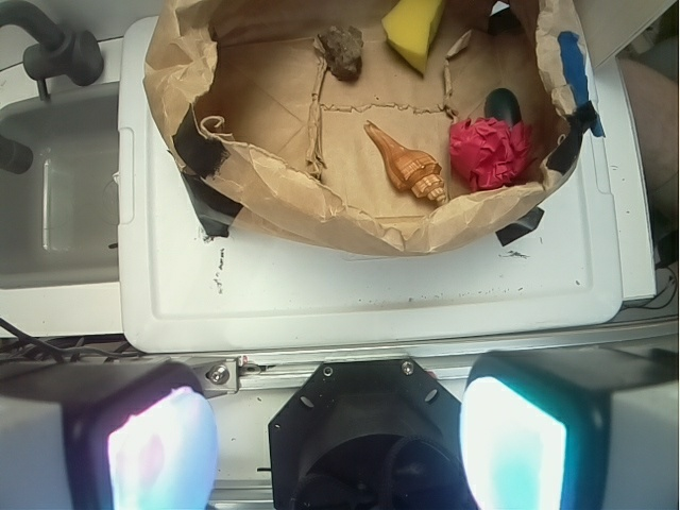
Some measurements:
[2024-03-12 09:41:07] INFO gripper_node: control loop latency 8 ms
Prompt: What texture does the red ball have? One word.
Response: crumpled

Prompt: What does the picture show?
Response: An overhead view of a brown paper bag on a white plastic lid, holding a shell, a red crumpled ball, a yellow block, a brown rock-like lump and a dark rounded object, with a sink to the left and gripper parts below.

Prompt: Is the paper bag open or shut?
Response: open

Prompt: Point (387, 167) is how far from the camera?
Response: I'd estimate 26.9 centimeters.

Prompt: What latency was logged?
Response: 8 ms

